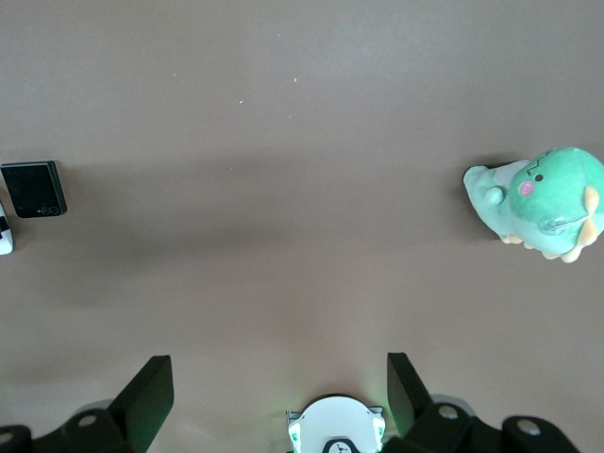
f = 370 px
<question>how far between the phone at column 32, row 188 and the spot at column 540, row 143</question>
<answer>As the crow flies, the phone at column 32, row 188 to the spot at column 540, row 143 is 76.4 cm.</answer>
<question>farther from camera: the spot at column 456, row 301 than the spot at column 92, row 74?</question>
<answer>Yes</answer>
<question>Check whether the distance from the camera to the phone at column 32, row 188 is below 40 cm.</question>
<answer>No</answer>
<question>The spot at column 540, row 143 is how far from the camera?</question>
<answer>The estimated depth of the spot at column 540, row 143 from the camera is 53.8 cm.</answer>
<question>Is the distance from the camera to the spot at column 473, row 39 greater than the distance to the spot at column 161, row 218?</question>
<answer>No</answer>
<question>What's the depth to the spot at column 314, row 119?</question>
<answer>The estimated depth of the spot at column 314, row 119 from the camera is 52.8 cm.</answer>
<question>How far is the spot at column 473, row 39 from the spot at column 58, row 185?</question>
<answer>The real-world distance between the spot at column 473, row 39 and the spot at column 58, row 185 is approximately 63.8 cm.</answer>
